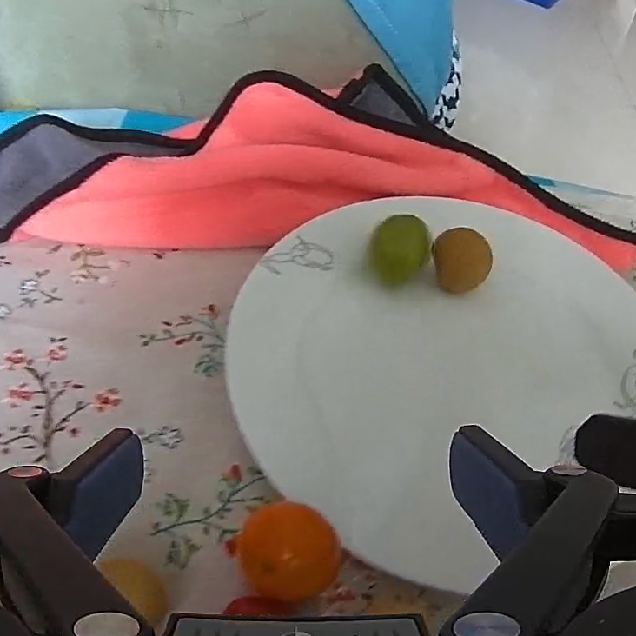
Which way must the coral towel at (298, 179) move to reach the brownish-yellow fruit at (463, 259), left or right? right
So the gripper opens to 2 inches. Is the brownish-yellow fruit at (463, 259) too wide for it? No.
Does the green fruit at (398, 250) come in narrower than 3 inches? Yes.
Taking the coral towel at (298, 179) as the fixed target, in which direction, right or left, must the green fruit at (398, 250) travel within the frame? left
